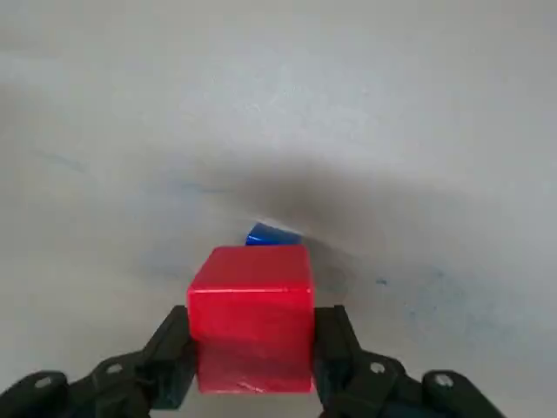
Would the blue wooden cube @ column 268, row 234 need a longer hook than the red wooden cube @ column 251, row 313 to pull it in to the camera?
Yes.

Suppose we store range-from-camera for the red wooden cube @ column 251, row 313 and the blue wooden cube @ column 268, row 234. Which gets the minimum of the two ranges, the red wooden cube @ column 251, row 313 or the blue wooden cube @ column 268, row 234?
The red wooden cube.

